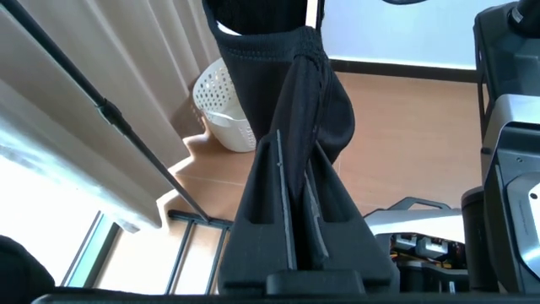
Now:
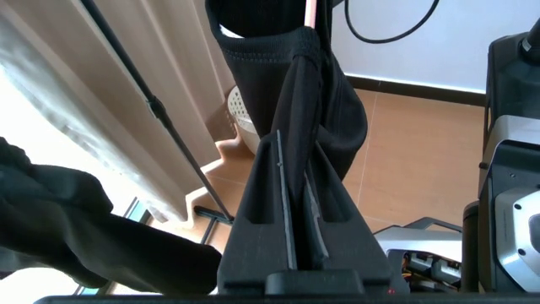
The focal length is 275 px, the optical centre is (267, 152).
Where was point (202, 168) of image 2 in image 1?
[171, 169]
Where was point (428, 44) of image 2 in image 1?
[393, 20]
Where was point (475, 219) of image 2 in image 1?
[479, 208]
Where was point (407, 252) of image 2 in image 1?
[392, 235]
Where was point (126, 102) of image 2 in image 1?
[73, 106]
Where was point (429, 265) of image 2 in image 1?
[414, 244]
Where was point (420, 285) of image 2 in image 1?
[408, 266]
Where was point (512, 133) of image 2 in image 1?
[516, 113]
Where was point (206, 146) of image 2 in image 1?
[173, 145]
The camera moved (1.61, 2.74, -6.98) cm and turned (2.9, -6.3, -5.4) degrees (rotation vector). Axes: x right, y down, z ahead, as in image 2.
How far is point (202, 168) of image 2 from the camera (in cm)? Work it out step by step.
Same point in image 1: (171, 169)
Lens distortion: small
Corrected for the turn = (171, 169) rotated by (-2.9, 6.3, 5.4) degrees = (202, 175)
Disparity in y = 175 − 168 = 7 px, too small to triangulate
Depth ≈ 141.4 cm
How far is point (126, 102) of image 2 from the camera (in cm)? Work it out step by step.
Same point in image 1: (73, 106)
Lens distortion: small
Corrected for the turn = (73, 106) rotated by (-2.9, 6.3, 5.4) degrees = (121, 107)
Disparity in x = 121 − 126 = -5 px, too small to triangulate
Depth ≈ 85.5 cm
